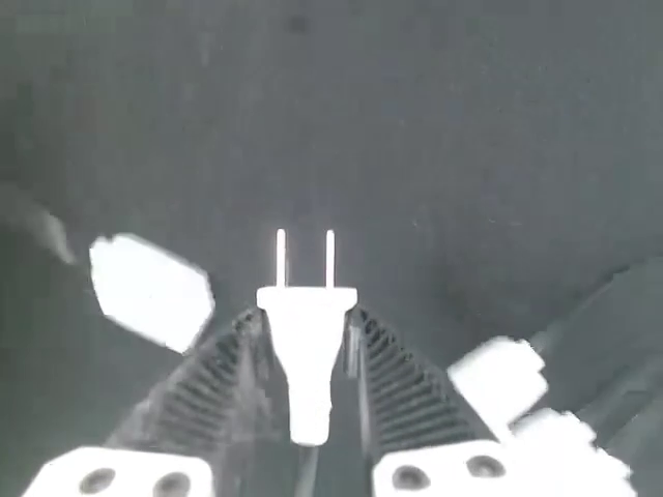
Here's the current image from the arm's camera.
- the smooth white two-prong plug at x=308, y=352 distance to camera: 11.9 cm
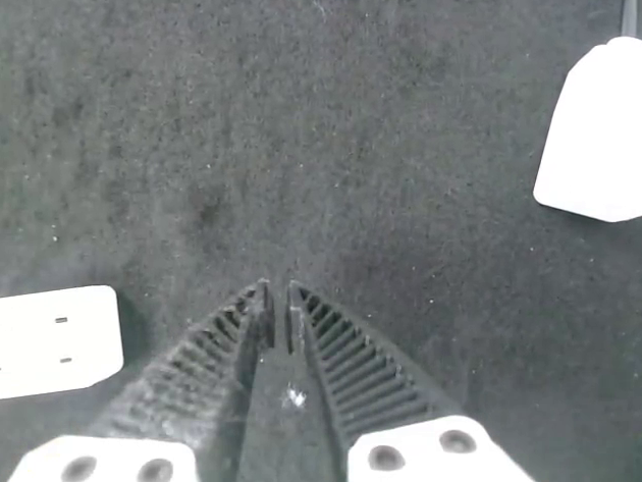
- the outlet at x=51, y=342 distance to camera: 14.5 cm
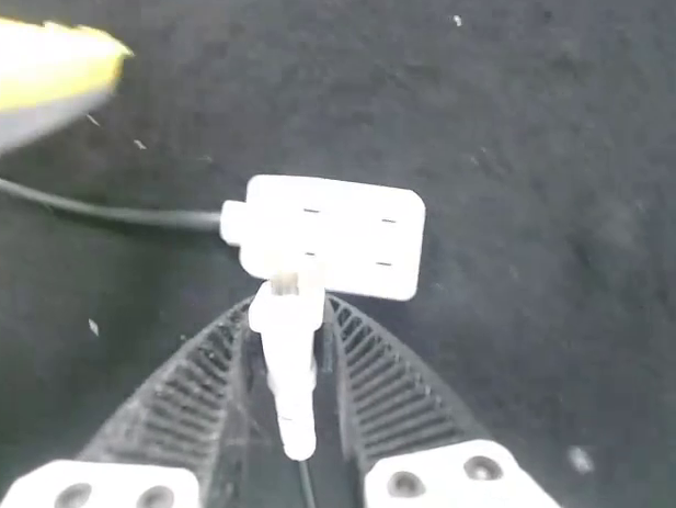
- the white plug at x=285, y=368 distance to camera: 11.2 cm
